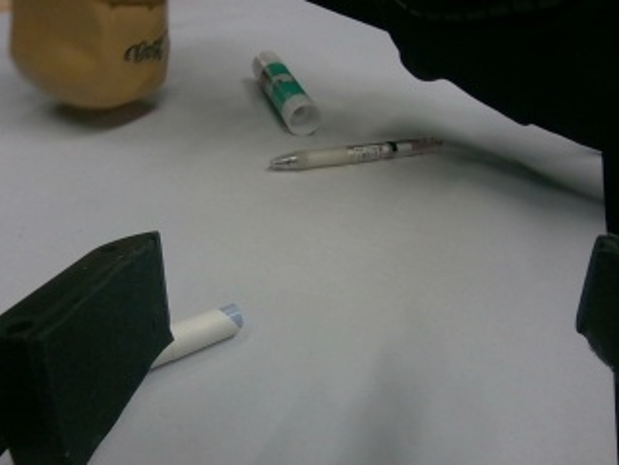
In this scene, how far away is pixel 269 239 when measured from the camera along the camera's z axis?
21.4cm

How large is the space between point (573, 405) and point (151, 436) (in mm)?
164

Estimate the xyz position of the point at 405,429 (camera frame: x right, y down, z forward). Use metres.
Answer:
(0.035, 0.071, 0.149)

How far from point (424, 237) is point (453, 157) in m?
0.12

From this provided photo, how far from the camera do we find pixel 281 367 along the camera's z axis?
0.16 m

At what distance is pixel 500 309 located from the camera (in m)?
0.20

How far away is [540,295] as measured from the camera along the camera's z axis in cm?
21.9

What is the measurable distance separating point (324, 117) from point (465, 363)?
22.4 cm

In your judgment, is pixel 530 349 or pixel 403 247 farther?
pixel 403 247

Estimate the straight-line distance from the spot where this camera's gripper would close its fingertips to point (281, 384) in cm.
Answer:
6.9

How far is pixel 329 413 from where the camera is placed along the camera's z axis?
0.490 ft

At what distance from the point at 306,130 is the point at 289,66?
0.14 metres

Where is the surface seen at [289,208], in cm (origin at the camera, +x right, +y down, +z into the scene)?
(-1.1, -1.3, 23.6)

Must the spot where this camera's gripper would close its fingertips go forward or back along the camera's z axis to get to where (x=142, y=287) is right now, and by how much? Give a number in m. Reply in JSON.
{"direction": "back", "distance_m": 0.031}

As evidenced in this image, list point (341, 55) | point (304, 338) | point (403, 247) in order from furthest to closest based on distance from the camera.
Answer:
point (341, 55)
point (403, 247)
point (304, 338)

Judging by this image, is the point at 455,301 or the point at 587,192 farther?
the point at 587,192

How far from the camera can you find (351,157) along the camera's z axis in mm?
286

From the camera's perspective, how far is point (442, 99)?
0.42 m

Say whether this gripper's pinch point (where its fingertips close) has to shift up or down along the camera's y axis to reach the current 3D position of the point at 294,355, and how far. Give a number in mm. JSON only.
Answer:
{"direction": "down", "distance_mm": 41}

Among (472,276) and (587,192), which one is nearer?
(472,276)

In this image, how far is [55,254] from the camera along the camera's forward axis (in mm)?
182

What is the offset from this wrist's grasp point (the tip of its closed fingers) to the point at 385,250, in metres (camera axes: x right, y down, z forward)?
(0.025, 0.002, 0.111)

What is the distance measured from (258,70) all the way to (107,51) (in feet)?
0.46

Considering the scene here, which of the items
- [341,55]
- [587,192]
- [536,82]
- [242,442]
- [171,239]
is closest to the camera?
[242,442]

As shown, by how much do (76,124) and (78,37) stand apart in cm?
5.8

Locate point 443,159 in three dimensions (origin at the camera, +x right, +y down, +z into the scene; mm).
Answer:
(104, -56, 319)

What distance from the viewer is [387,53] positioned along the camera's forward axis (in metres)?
0.50
